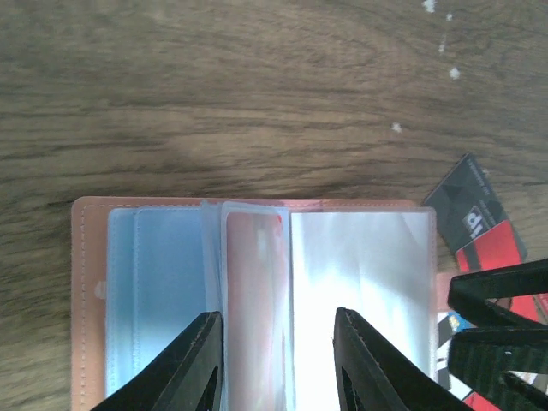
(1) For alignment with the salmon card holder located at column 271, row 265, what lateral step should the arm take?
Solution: left by 0.3cm
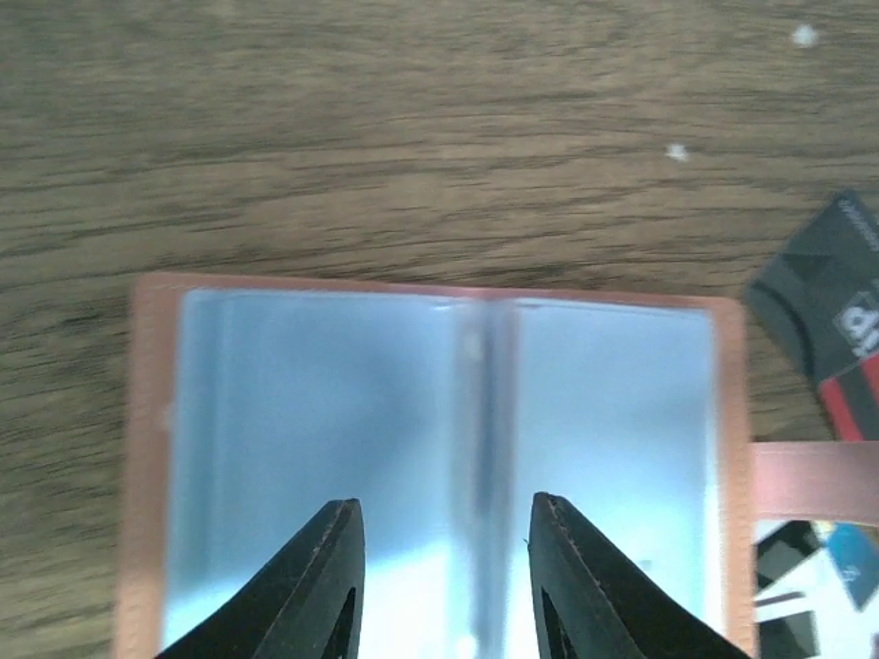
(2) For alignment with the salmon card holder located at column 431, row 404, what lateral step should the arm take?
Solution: left by 0.4cm
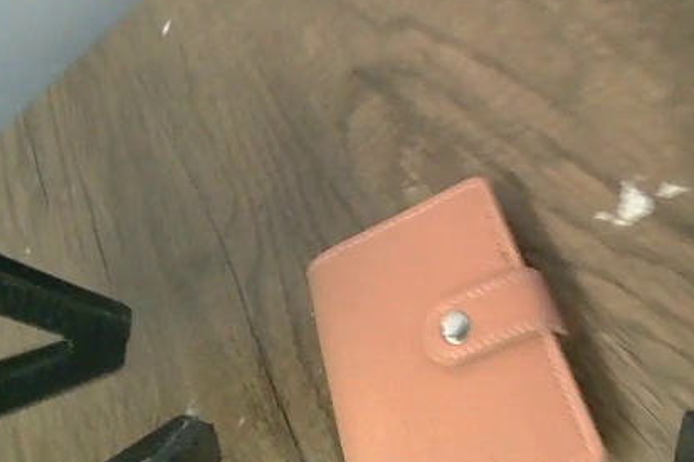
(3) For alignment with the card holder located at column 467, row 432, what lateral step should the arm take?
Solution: right by 0.6cm
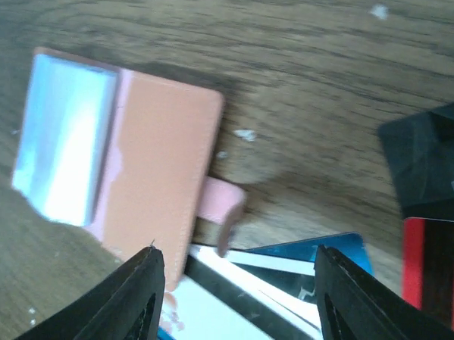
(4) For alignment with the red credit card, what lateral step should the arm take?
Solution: right by 7.5cm
